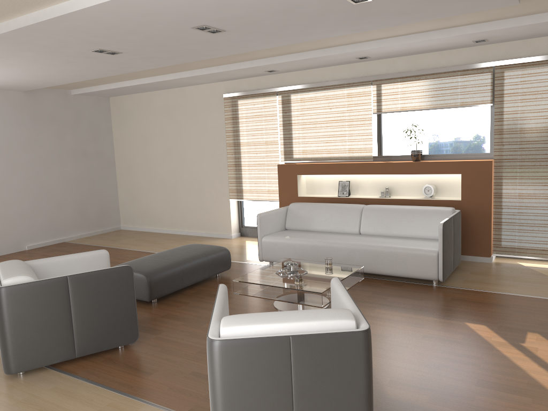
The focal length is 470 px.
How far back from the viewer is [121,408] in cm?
281

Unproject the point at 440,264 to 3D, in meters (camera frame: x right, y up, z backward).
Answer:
(1.66, -0.59, -4.73)

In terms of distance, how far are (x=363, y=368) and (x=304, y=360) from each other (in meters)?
0.27

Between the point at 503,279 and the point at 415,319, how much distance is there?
1.55 metres

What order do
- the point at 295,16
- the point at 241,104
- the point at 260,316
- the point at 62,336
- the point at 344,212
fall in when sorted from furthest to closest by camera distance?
the point at 241,104, the point at 344,212, the point at 295,16, the point at 62,336, the point at 260,316

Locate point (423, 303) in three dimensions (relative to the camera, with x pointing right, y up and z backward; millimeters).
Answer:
(1363, -893, -4341)

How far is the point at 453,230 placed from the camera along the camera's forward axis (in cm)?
503

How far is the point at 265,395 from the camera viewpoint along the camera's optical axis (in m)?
2.14

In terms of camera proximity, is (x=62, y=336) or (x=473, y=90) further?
(x=473, y=90)

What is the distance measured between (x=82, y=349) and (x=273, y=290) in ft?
5.10

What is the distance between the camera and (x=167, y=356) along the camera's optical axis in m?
3.48

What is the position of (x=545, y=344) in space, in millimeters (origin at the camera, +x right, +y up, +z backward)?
(1933, -992, -3378)

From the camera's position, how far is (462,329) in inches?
146

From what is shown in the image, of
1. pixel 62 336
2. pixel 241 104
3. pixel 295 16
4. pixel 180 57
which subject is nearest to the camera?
pixel 62 336

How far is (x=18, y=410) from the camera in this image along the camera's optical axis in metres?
2.83

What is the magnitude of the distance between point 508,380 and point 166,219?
259 inches

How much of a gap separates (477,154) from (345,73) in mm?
1980

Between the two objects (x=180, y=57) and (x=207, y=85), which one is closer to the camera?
(x=180, y=57)

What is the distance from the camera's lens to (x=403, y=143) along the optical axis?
248 inches

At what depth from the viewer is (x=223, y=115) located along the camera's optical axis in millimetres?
7530

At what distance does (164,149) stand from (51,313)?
5.34m

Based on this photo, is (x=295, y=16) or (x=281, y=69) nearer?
(x=295, y=16)

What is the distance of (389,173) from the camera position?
610cm
